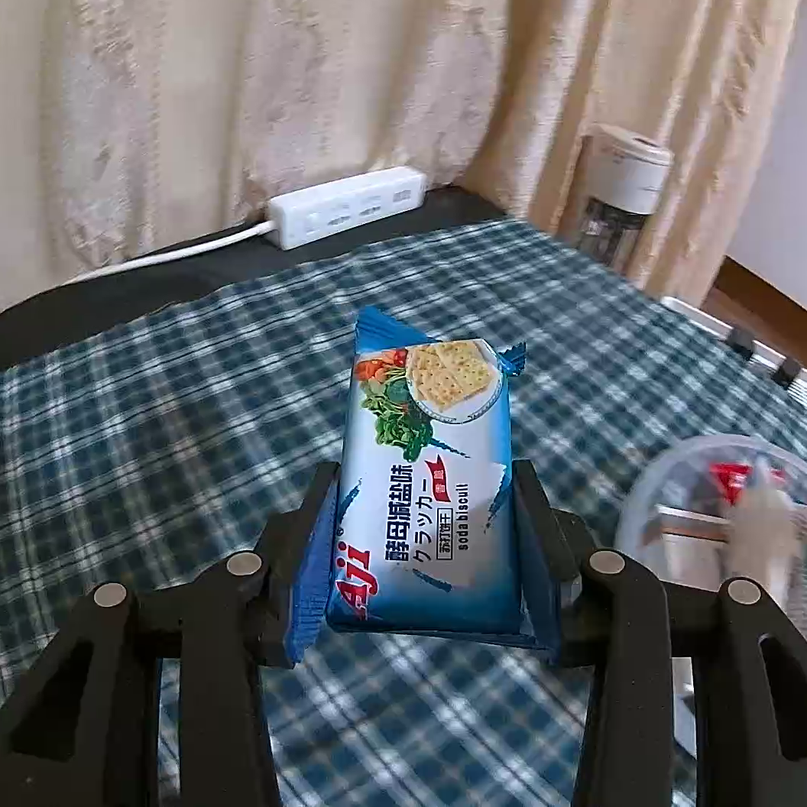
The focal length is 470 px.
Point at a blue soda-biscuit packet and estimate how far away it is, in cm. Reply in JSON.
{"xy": [424, 549], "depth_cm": 10.2}
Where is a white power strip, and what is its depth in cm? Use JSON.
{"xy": [318, 212], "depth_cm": 42.8}
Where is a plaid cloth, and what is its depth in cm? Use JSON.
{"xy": [135, 453], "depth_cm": 23.2}
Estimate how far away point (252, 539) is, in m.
0.210
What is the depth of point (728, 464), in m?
0.263
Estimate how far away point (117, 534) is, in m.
0.192
